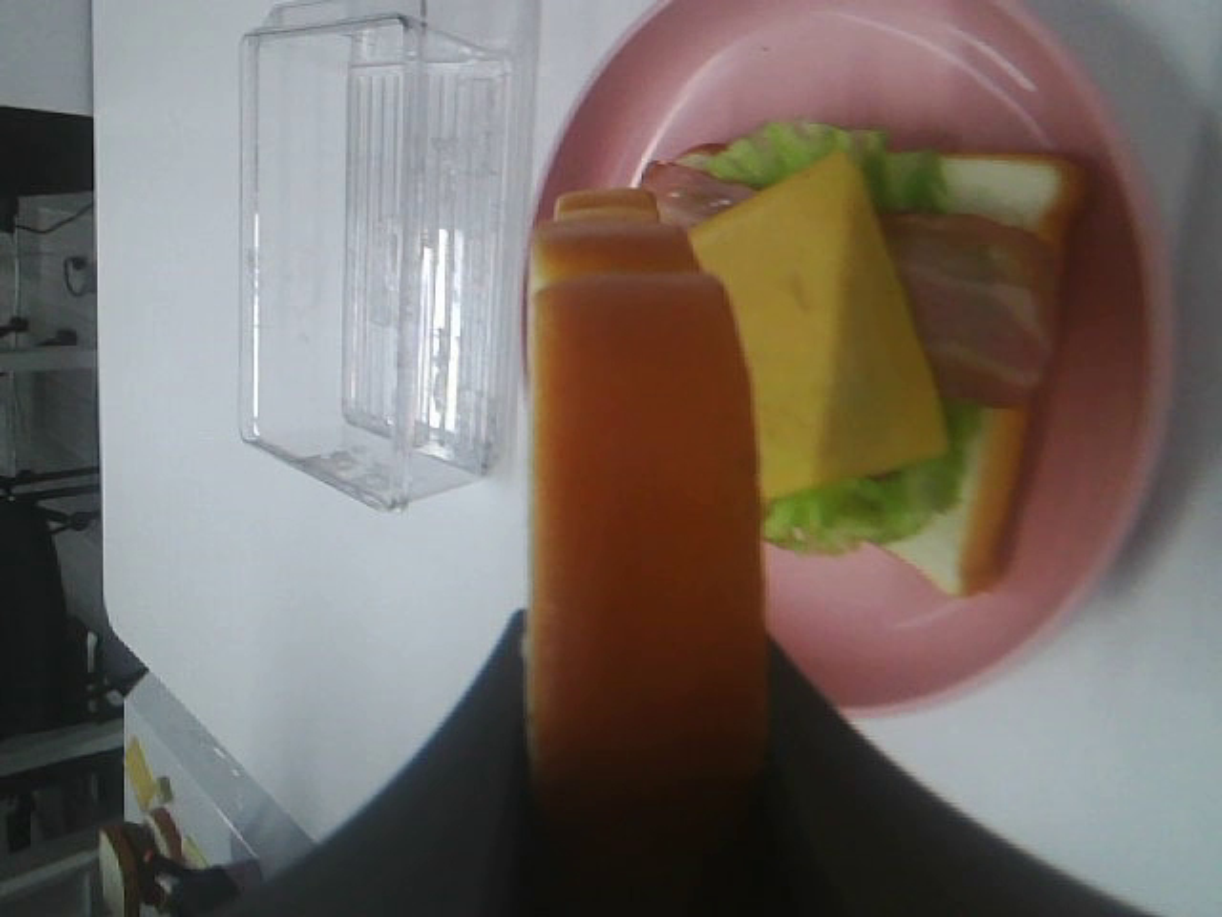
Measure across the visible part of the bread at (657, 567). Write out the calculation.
True span ≈ 1.8 cm
Endpoints: (531, 567), (760, 567)
Span in pixels = 760 - 531 = 229 px
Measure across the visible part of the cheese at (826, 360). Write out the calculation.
True span ≈ 8.0 cm
Endpoints: (777, 184), (858, 475)
Span in pixels = sqrt((858 - 777)^2 + (475 - 184)^2) = 302 px
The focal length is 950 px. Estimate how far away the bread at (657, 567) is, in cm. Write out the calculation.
Distance = focal length * true span / span in pixels = 950 * 1.8 / 229 = 7.5 cm
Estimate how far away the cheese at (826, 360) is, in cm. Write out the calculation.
Distance = focal length * true span / span in pixels = 950 * 8.0 / 302 = 25.2 cm
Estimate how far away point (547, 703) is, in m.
0.077
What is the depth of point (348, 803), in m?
0.525
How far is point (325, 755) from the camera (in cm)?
53.9
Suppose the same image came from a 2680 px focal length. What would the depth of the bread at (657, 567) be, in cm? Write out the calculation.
Distance = focal length * true span / span in pixels = 2680 * 1.8 / 229 = 21.1 cm
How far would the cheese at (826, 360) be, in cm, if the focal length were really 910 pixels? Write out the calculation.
Distance = focal length * true span / span in pixels = 910 * 8.0 / 302 = 24.1 cm
